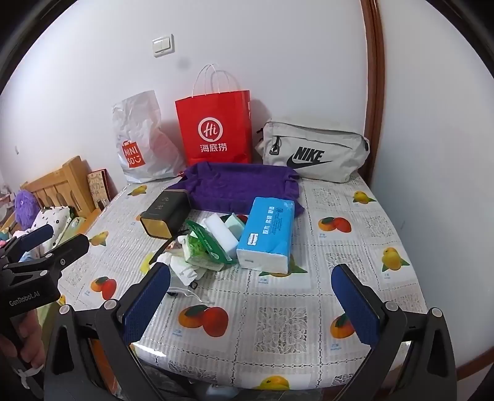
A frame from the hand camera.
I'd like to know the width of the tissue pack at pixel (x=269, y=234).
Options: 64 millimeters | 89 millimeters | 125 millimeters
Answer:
89 millimeters
